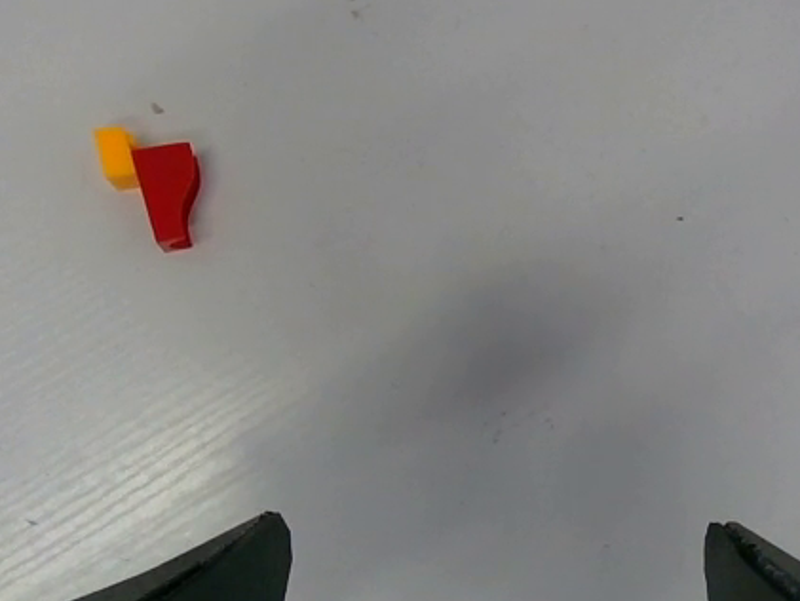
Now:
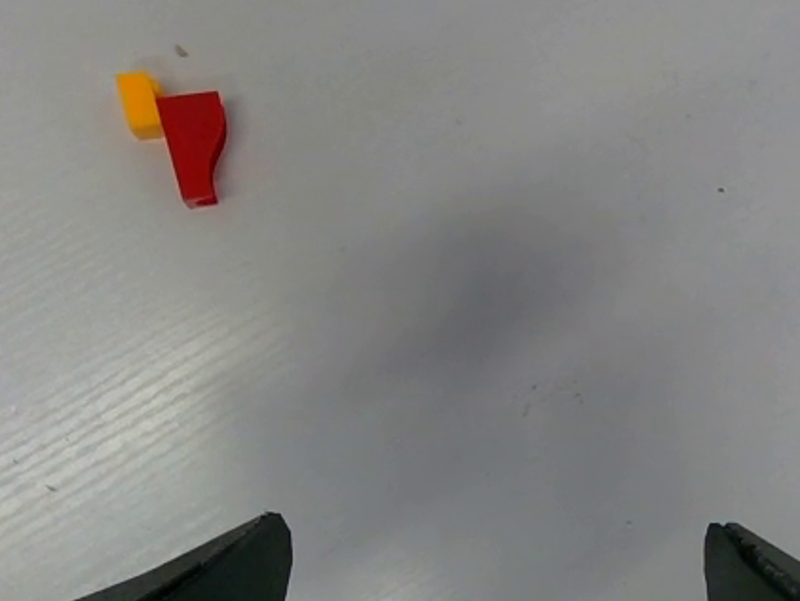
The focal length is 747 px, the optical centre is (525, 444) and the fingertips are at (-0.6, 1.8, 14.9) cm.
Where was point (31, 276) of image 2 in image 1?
[15, 319]
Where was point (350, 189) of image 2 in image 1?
[319, 230]
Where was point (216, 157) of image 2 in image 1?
[189, 203]
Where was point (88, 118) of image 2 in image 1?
[69, 172]
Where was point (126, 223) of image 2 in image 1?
[105, 267]
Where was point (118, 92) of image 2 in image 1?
[96, 146]
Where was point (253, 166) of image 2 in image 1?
[226, 211]
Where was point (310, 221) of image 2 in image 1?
[281, 261]
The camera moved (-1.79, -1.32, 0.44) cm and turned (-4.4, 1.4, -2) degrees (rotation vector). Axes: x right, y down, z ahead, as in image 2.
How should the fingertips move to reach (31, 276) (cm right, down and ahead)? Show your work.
Same point in image 1: (15, 319)
Lens distortion: small
With the camera's turn undone = (15, 319) rotated by (4.4, -1.4, 2) degrees = (-15, 238)
Shift in x = -15 - 31 = -46 px
Pixels from centre = -15 - 525 = -540 px
Depth = (focal length · move right - pixels from centre · move ahead) / shift = (747 · (-1.79) - (-540) · 0.44) / (-46) = (-1337.13 - (-237.6)) / (-46) = -1099.53 / (-46) = 23.9 cm
Right of the camera ≈ -16.1 cm
Down from the camera ≈ -5.4 cm
From the fingertips = (right, down, depth) - fingertips = (-16.1, -5.4, 23.9) - (-0.6, 1.8, 14.9) = (-15.5, -7.2, 9.0) cm
Would closing now pinch that exact spot? no
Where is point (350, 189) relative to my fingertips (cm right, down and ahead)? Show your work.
Same point in image 1: (319, 230)
Lens distortion: small
With the camera's turn undone = (319, 230) rotated by (4.4, -1.4, 2) degrees = (302, 157)
Shift in x = 302 - 350 = -48 px
Pixels from centre = 302 - 525 = -223 px
Depth = (focal length · move right - pixels from centre · move ahead) / shift = (747 · (-1.79) - (-223) · 0.44) / (-48) = (-1337.13 - (-98.12)) / (-48) = -1239.01 / (-48) = 25.8 cm
Right of the camera = (x - centre x) · depth / focal length = (350 - 525) · 25.8 / 747 = -6.0 cm
Down from the camera = (y - centre y) · depth / focal length = (189 - 444) · 25.8 / 747 = -8.8 cm
From the fingertips = (right, down, depth) - fingertips = (-6.0, -8.8, 25.8) - (-0.6, 1.8, 14.9) = (-5.4, -10.6, 10.9) cm
Would closing now pinch that exact spot? no
